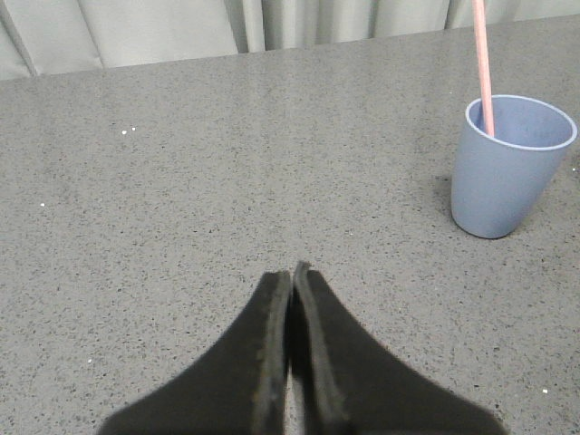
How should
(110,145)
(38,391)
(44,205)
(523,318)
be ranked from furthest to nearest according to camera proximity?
(110,145)
(44,205)
(523,318)
(38,391)

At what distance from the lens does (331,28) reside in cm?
71.9

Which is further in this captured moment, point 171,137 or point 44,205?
point 171,137

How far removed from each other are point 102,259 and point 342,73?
0.409 meters

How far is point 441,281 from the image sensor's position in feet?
1.161

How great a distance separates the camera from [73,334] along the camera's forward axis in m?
0.319

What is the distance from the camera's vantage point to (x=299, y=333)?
9.5 centimetres

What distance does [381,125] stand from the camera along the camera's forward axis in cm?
52.6

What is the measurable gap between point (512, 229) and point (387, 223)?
10.3cm

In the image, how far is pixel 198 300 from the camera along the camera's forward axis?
1.120ft

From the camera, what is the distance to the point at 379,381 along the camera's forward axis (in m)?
0.066

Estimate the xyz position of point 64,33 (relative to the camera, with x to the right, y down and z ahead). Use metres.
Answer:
(-0.296, -0.215, 0.587)

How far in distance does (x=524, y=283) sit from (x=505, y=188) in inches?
3.12

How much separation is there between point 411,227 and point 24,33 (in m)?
0.538

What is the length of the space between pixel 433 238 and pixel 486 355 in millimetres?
109

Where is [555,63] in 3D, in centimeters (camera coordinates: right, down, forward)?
(38.1, -19.2, 64.6)

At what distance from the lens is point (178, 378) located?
67mm

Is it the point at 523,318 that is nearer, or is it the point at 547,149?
the point at 547,149

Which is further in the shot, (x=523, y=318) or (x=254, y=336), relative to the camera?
(x=523, y=318)

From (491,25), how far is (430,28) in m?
0.109

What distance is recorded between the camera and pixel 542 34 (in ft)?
2.377

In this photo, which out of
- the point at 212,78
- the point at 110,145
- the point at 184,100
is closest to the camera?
the point at 110,145

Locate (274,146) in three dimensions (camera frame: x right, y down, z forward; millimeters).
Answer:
(-19, -57, 495)
